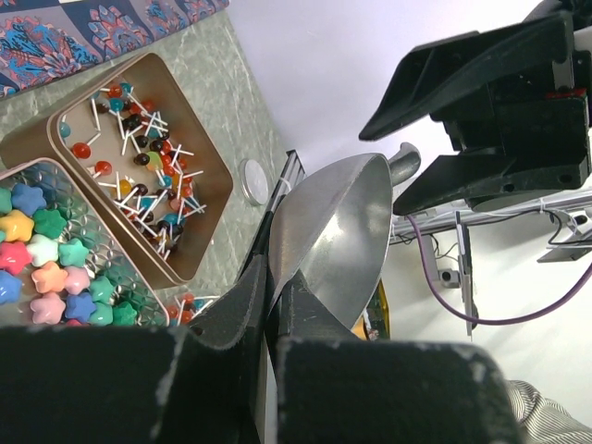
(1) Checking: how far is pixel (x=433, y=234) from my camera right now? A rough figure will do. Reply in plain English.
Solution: The camera is 38 in from pixel (x=433, y=234).
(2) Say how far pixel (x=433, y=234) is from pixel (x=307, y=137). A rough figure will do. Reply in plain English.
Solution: Around 16 in.
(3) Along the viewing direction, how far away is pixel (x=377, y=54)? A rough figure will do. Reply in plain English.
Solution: Close to 30 in.
